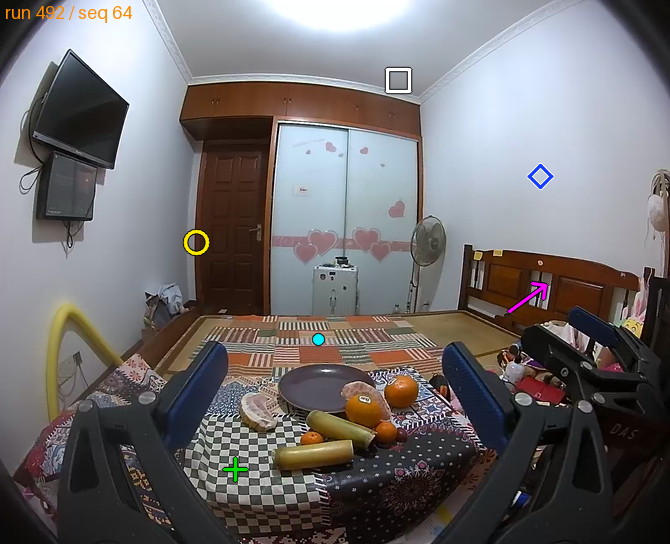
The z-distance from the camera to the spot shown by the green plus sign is 0.26 metres.
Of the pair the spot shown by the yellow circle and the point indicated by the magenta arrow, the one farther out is the spot shown by the yellow circle.
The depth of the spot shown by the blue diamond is 1.07 metres.
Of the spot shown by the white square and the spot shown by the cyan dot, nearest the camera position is the spot shown by the cyan dot.
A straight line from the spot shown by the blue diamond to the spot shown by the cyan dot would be 1.58 metres long.
